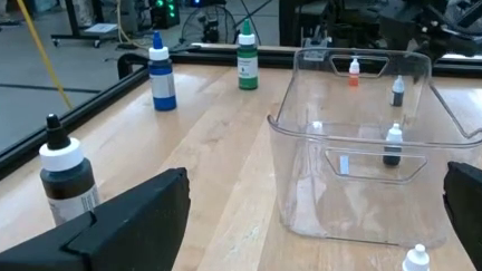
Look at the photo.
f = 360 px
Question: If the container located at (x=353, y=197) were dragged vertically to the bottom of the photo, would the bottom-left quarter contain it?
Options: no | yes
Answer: no

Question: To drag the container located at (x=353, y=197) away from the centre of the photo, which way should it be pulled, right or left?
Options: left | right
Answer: right

